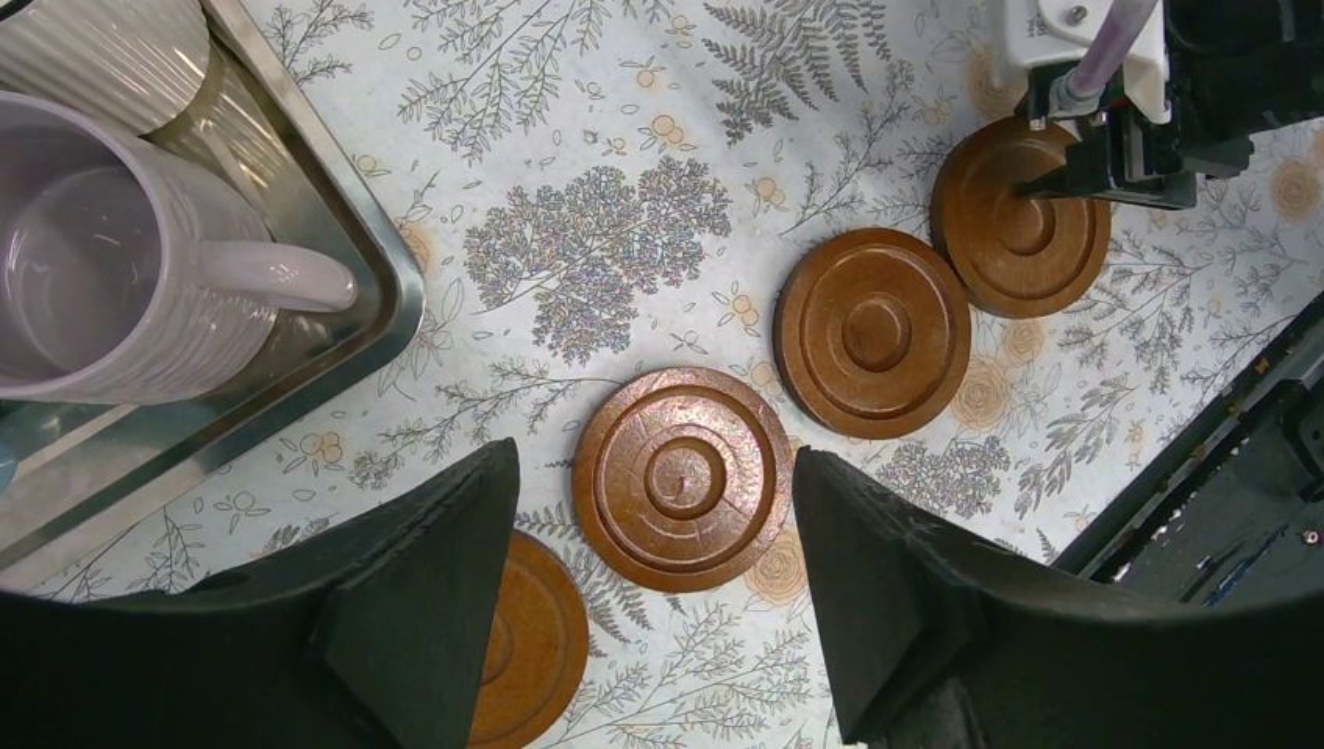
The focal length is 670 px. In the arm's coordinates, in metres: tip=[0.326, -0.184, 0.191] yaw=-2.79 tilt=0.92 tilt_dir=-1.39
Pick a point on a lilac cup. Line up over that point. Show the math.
Lilac cup: pixel (94, 281)
Spot straight below the gripper: (580, 432)
Offset right in the picture ≈ -0.200 m
Offset up in the picture ≈ 0.063 m
Picture right, in the arm's axes = (cos(yaw), sin(yaw)) = (cos(-2.79), sin(-2.79)) = (-0.939, -0.344)
Picture up, in the arm's axes = (-sin(yaw), cos(yaw)) = (0.344, -0.939)
Move = offset right * picture right + offset up * picture up = -0.200 * (-0.939, -0.344) + 0.063 * (0.344, -0.939) = (0.209, 0.010) m
Target = tip + move = (0.326, -0.184) + (0.209, 0.010) = (0.535, -0.174) m
Length of the move = sqrt(0.209^2 + 0.010^2) = 0.209 m
Lined up before moving (within 0.02 m)? 0.209 >= 0.02, so no
